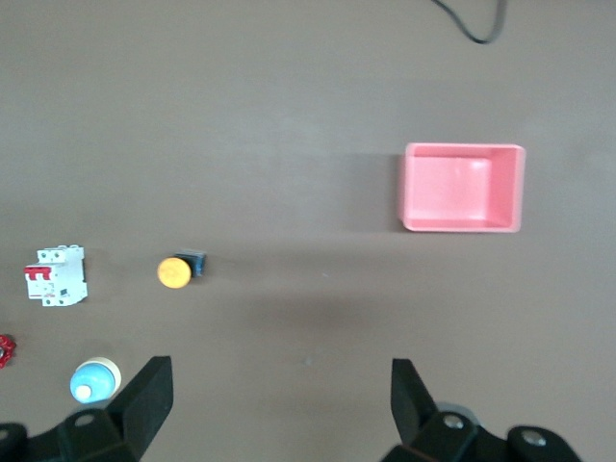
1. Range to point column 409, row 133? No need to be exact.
Roughly 53cm.
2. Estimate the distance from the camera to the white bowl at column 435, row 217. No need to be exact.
I don't see a white bowl.
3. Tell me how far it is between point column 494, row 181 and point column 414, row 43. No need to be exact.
Around 22cm.
